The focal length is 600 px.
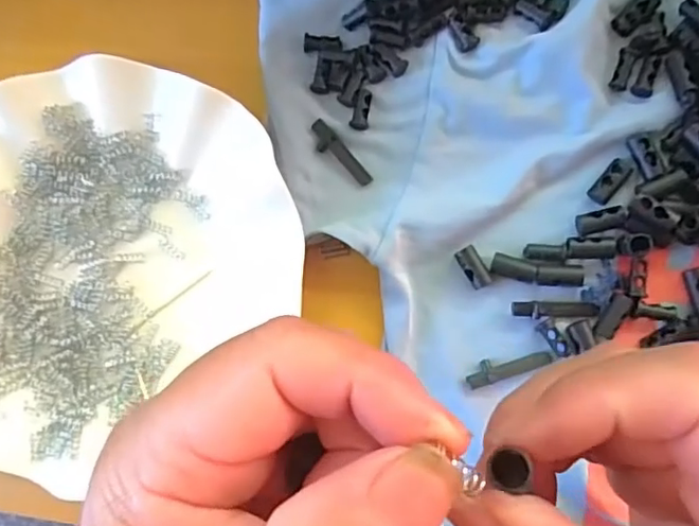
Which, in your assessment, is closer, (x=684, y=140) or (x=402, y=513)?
(x=402, y=513)

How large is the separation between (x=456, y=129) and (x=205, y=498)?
189 mm

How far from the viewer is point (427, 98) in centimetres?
26.0

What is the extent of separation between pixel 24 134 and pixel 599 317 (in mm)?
262

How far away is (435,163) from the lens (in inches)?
10.21

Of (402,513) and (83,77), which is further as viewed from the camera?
(83,77)

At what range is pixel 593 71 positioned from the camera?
24.7 cm

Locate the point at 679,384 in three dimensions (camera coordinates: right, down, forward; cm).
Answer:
(6.1, 2.3, 11.2)

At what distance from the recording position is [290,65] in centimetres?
26.7

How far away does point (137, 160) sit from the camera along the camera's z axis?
10.79 inches

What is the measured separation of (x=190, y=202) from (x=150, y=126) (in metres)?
0.037

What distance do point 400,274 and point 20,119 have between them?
0.184 m

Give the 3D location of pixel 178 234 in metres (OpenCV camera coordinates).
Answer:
(-0.078, -0.013, 0.275)

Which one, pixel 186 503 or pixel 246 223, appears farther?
pixel 246 223

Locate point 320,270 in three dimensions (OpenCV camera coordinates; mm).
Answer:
(-13, 4, 272)

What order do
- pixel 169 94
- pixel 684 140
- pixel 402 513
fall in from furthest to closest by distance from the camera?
pixel 169 94
pixel 684 140
pixel 402 513

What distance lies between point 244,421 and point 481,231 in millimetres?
164

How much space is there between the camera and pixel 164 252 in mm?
276

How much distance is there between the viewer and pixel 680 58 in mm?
241

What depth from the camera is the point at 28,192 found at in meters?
0.279

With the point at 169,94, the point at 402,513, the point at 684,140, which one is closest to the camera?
the point at 402,513

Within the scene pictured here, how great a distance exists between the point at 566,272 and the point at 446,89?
9.1 centimetres

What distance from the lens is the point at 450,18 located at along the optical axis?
0.842 ft
